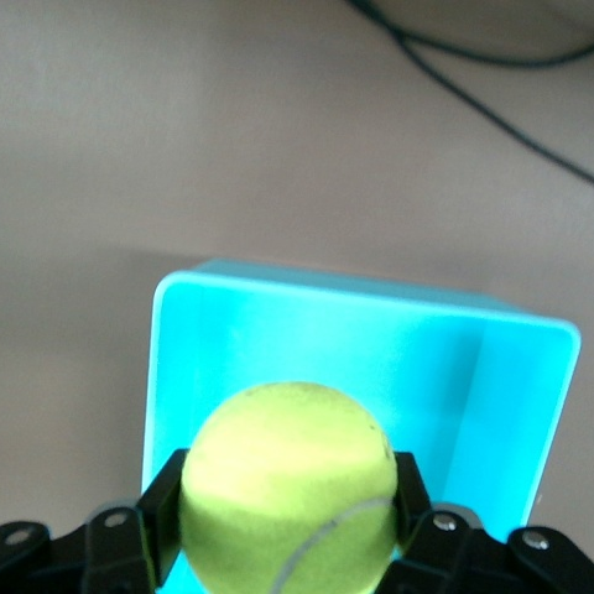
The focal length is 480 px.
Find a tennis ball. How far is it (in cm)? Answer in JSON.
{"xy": [291, 467], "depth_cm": 12.1}
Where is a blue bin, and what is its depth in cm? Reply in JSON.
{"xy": [464, 374], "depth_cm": 38.3}
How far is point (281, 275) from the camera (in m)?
0.309
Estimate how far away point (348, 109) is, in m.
0.329
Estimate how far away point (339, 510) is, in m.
0.120
